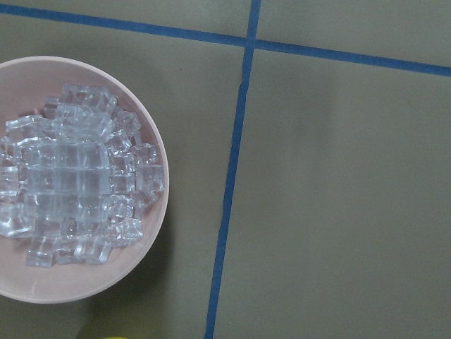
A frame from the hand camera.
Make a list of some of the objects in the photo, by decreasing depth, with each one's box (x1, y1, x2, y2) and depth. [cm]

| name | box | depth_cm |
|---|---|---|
| clear ice cube | [130, 143, 159, 165] | 31.3 |
| clear ice cube | [104, 218, 143, 247] | 31.1 |
| clear ice cube | [109, 195, 134, 218] | 31.0 |
| clear ice cube | [44, 96, 60, 119] | 31.0 |
| clear ice cube | [111, 173, 135, 194] | 30.9 |
| clear ice cube | [74, 236, 111, 264] | 30.9 |
| clear ice cube | [109, 153, 135, 174] | 30.8 |
| clear ice cube | [54, 236, 83, 265] | 30.8 |
| clear ice cube | [136, 165, 164, 192] | 30.7 |
| clear ice cube | [26, 236, 58, 268] | 30.7 |
| clear ice cube | [0, 167, 18, 196] | 30.5 |
| clear ice cube | [107, 129, 131, 155] | 30.5 |
| clear ice cube | [80, 196, 111, 222] | 30.4 |
| clear ice cube | [34, 216, 61, 237] | 30.3 |
| clear ice cube | [6, 114, 42, 143] | 30.2 |
| clear ice cube | [0, 204, 34, 238] | 30.1 |
| clear ice cube | [80, 169, 111, 195] | 30.1 |
| clear ice cube | [26, 167, 56, 193] | 29.9 |
| clear ice cube | [61, 84, 117, 115] | 29.7 |
| pink bowl | [0, 56, 169, 304] | 28.4 |

